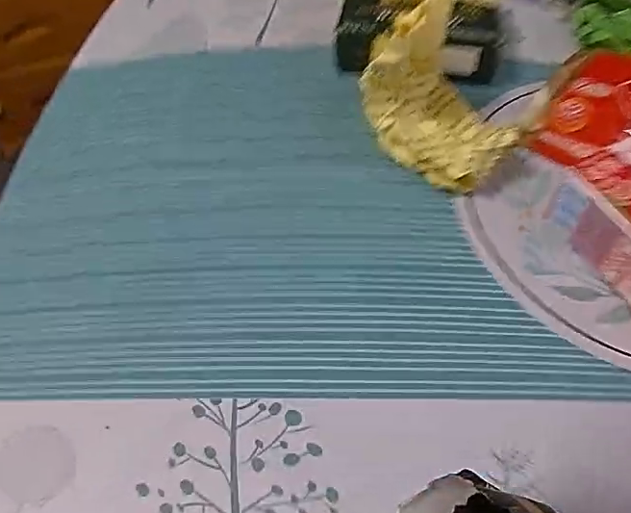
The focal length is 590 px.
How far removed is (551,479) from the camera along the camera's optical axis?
196 millimetres

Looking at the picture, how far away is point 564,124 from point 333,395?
18.9cm

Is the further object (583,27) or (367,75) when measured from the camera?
(583,27)

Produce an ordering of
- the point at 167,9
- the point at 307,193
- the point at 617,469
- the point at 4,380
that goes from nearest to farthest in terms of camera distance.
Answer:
1. the point at 617,469
2. the point at 4,380
3. the point at 307,193
4. the point at 167,9

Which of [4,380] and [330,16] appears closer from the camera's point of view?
[4,380]

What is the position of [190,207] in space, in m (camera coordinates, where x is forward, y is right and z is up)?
(0.287, -0.061, 0.026)

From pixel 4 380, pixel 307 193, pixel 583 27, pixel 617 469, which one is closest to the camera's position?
pixel 617 469

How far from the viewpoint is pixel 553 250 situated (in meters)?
0.26

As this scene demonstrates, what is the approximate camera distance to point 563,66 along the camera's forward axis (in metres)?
0.32

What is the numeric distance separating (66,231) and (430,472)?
21.4 centimetres

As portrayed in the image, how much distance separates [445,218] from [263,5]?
23.3 centimetres

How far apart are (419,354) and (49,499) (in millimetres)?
163

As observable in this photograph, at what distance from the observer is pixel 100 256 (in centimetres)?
27.5

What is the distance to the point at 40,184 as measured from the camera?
0.31m

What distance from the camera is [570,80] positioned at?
30.9cm

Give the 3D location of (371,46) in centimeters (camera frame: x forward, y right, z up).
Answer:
(32.2, 2.4, 12.0)

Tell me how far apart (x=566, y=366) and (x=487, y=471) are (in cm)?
5.8

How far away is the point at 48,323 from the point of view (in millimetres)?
257

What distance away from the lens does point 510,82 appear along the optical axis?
1.095 feet

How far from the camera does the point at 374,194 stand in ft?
0.93

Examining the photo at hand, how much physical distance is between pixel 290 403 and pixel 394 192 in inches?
4.50

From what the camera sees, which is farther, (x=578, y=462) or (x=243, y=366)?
(x=243, y=366)

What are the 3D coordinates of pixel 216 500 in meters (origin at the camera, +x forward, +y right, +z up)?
(0.204, -0.040, -0.086)
